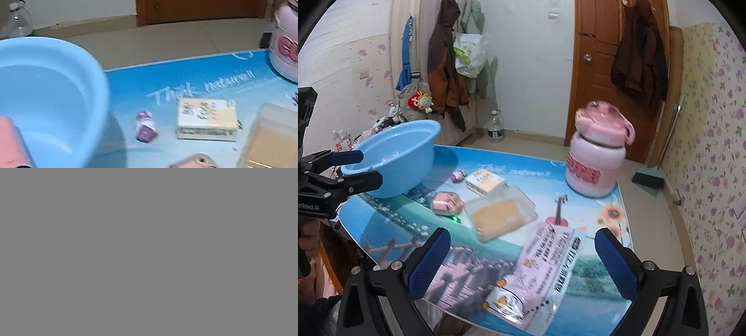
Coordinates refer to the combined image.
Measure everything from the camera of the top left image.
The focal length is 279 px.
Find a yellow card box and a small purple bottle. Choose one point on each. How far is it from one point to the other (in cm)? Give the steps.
Yellow card box: pixel (207, 118), depth ≈ 28.5 cm
Small purple bottle: pixel (146, 126), depth ≈ 28.2 cm
Gap in the image plane ≈ 6.3 cm
Depth gap = 28.5 − 28.2 = 0.3 cm
Distance = √(gap in the image plane² + depth gap²) = √(6.3² + 0.3²) = 6.3 cm
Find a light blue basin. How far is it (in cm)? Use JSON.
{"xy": [82, 82], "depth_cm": 23.7}
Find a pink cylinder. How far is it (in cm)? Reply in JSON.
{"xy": [10, 145], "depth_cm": 24.4}
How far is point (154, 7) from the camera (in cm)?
165.8
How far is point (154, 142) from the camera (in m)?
0.290
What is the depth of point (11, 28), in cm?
142.5
